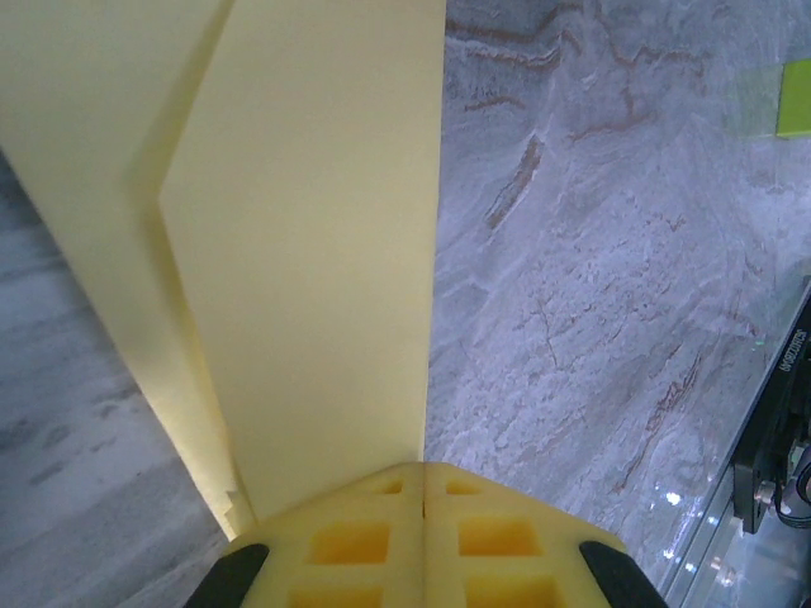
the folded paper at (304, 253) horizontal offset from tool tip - Left: 16 mm
